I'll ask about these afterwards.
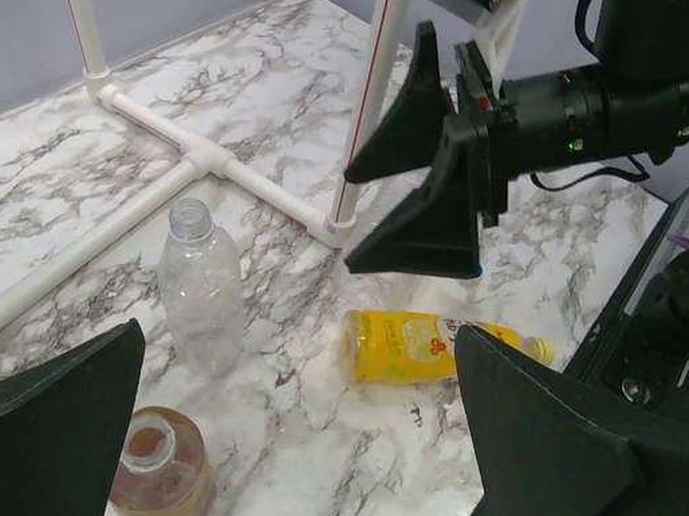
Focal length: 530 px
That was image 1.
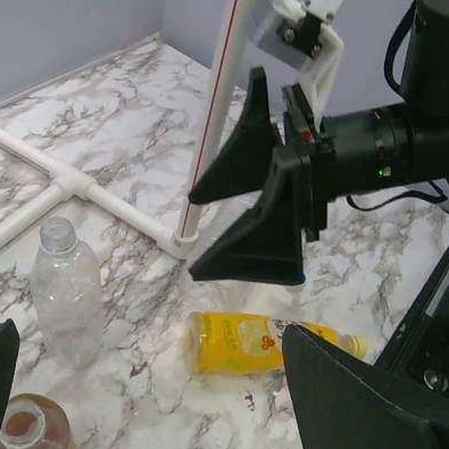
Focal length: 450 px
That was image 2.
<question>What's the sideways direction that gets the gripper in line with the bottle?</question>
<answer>left</answer>
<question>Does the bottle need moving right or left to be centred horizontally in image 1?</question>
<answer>right</answer>
